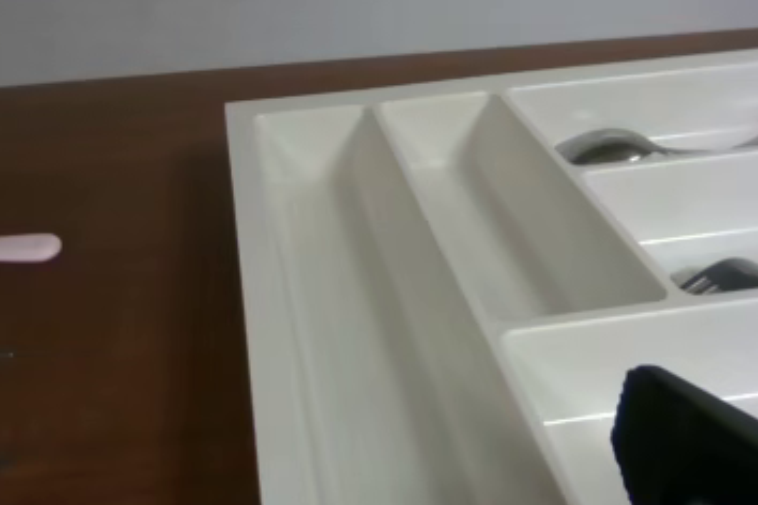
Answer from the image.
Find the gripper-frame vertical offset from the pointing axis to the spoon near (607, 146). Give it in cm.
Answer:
11.6 cm down
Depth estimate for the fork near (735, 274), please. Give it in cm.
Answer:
34.3 cm
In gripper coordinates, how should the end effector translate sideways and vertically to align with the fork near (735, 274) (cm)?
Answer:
22.1 cm to the right and 12.9 cm down
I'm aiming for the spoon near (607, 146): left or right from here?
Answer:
right
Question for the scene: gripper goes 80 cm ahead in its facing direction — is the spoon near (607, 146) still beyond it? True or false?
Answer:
false
